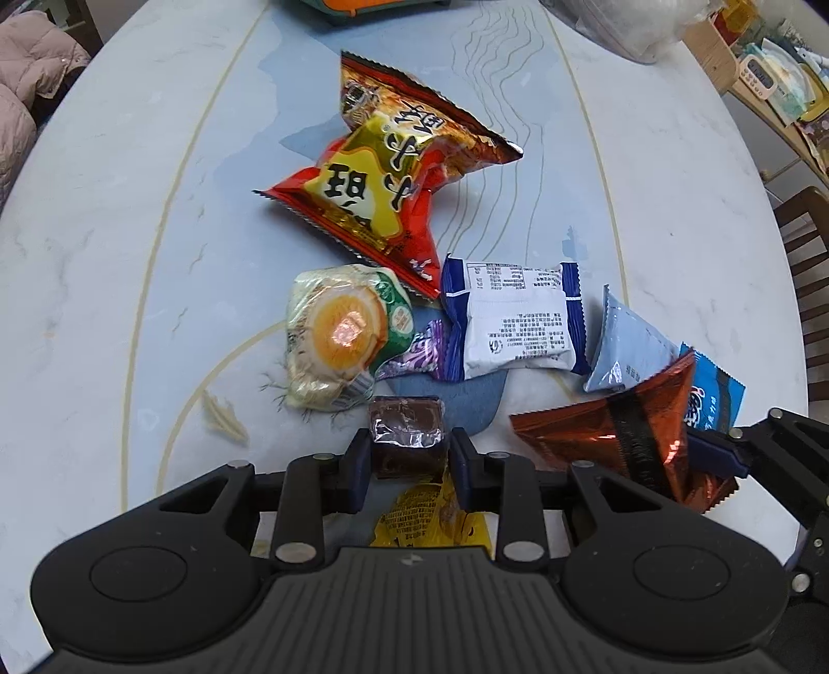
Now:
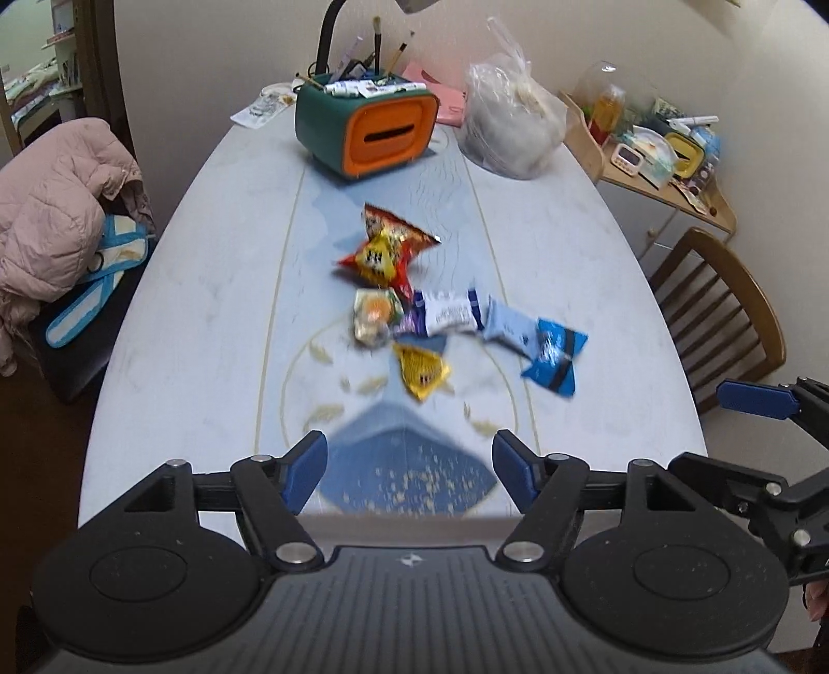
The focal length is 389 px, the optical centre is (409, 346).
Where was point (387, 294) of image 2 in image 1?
[375, 283]
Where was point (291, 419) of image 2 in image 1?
hidden
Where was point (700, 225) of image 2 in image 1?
[819, 186]
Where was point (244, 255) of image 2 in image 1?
[116, 183]
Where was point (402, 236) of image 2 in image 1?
[423, 133]
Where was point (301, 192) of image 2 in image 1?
[246, 48]
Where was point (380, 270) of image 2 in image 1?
[361, 218]
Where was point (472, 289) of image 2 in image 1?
[570, 258]
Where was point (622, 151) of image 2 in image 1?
[752, 64]
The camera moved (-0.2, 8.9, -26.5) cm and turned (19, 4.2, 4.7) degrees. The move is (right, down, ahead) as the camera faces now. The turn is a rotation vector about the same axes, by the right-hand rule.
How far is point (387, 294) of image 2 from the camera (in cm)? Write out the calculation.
Same point in image 1: (375, 283)
Lens distortion: small
Without the rotation = (375, 283) rotated by (-19, -4.2, -4.7) degrees = (346, 417)
Parallax in y = 417 - 294 = 123 px
Pixels from centre = 417 - 346 = 71 px
Depth = (focal length * move down - pixels from centre * move ahead) / parallax = (389 * 8.9 - 71 * (-26.5)) / 123 = (3462.1 - (-1881.5)) / 123 = 5343.6 / 123 = 43.4 cm
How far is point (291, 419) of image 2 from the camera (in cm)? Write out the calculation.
Same point in image 1: hidden, so can't triangulate
Estimated depth ~ 36.3 cm
